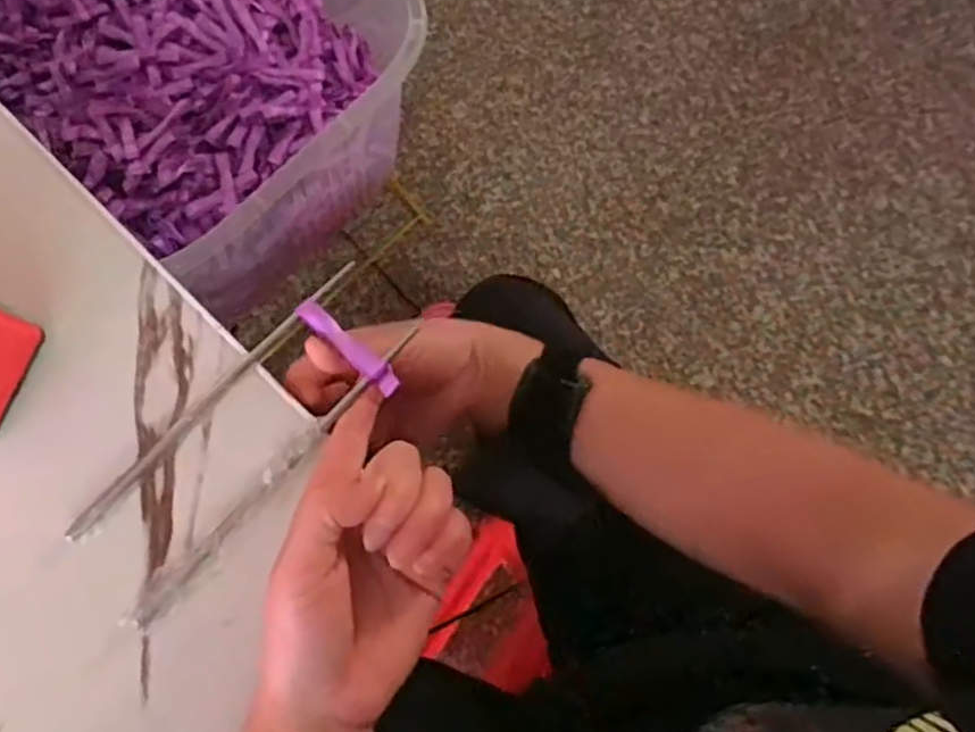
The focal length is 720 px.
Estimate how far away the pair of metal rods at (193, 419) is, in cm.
34.6
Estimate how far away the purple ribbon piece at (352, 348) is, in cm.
35.5
